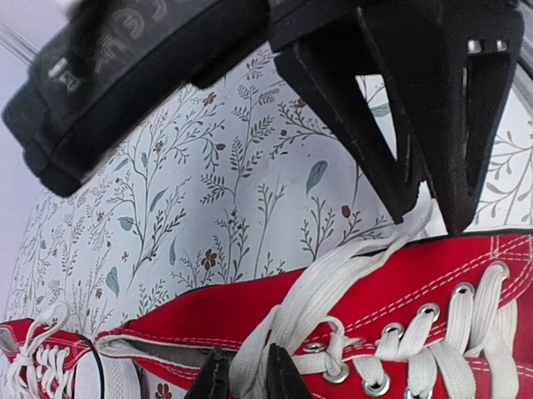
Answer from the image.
Operator: How big a vertical shift, in the end effector's frame, aims the gripper at the red shoe located at column 79, row 386? Spell it out.
Robot: Nine centimetres down
